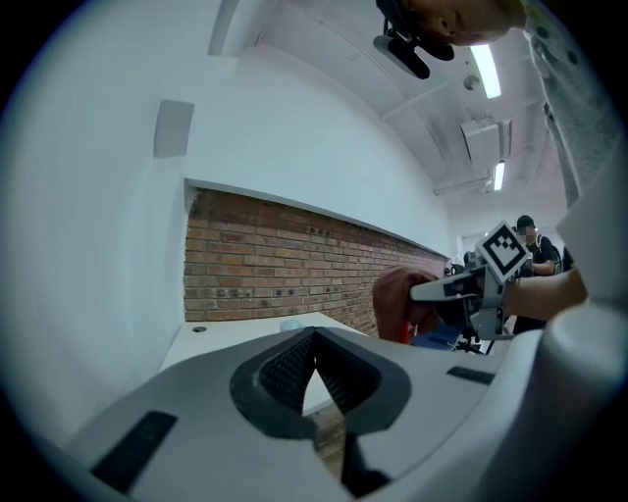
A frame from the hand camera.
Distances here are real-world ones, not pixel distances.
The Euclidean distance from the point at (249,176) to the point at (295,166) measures 11.6 inches.
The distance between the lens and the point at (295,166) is 31.7 inches.
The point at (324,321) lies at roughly 32.6 inches from the camera.
